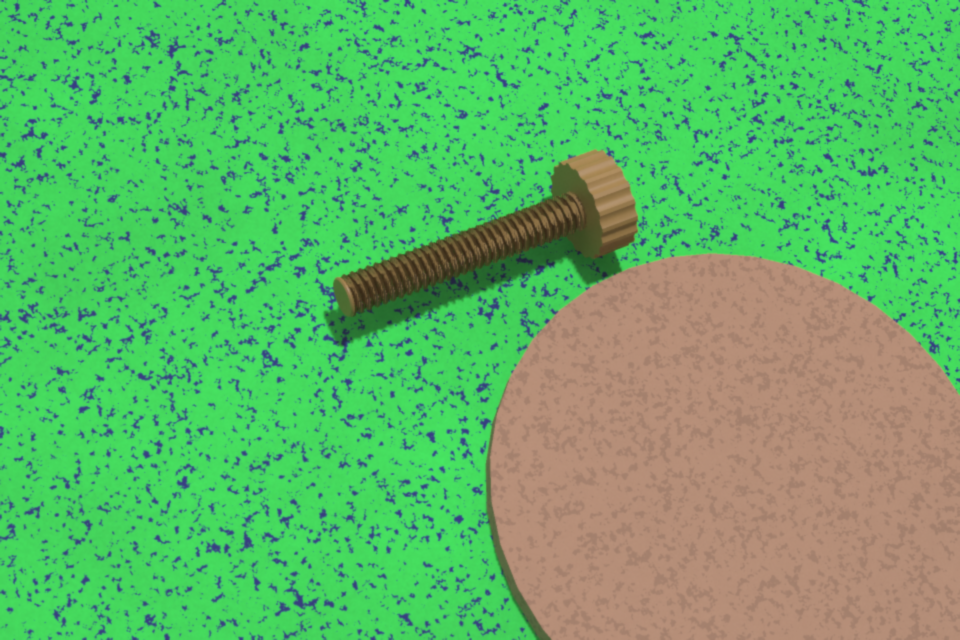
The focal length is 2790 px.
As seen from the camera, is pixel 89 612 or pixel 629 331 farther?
pixel 629 331

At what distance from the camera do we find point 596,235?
1.702ft

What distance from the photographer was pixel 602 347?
1.701 feet

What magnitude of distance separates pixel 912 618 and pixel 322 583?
4.27 inches

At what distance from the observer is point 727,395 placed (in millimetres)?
520

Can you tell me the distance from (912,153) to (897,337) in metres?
0.04

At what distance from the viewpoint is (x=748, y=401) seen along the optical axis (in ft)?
1.71

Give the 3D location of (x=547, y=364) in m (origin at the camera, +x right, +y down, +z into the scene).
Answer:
(0.012, 0.008, 0.515)

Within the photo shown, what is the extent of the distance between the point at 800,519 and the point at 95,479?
12.9cm

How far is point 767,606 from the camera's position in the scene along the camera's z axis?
50.4 centimetres

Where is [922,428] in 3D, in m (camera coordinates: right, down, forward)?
(0.083, 0.020, 0.526)

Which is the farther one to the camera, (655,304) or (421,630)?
(655,304)

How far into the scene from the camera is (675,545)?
50.5 centimetres

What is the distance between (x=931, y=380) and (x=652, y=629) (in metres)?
0.08

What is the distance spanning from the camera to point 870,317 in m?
0.53

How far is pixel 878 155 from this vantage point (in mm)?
554

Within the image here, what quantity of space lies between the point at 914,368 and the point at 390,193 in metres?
0.10

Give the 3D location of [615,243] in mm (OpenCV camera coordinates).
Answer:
(25, -14, 521)

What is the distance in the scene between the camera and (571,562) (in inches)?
19.65
